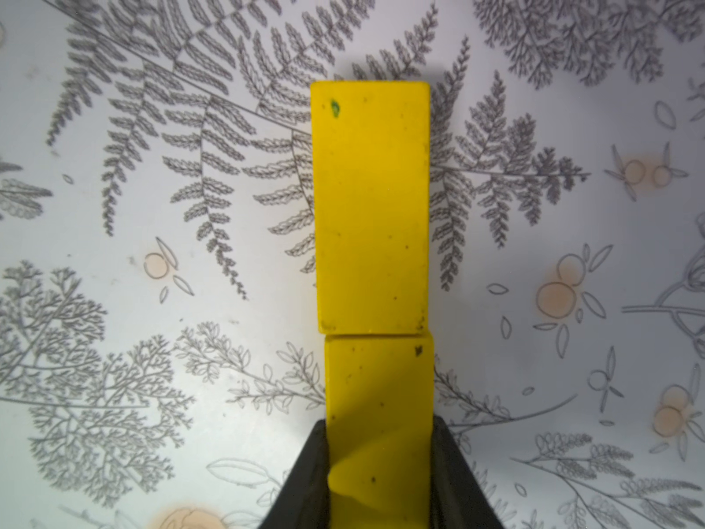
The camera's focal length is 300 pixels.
pixel (x=675, y=355) distance from viewpoint (mm): 92
viewer distance to the held yellow brick near (x=380, y=390) (mm): 81
the held yellow brick near (x=380, y=390) to pixel (x=114, y=146) dist (mm): 104
distance between pixel (x=97, y=202) and pixel (x=675, y=355) (mm): 194
pixel (x=494, y=186) depth value (mm): 90
depth reading for pixel (x=97, y=202) (mm): 98
pixel (x=702, y=148) depth estimate (mm): 85
pixel (x=114, y=146) depth estimate (mm): 96
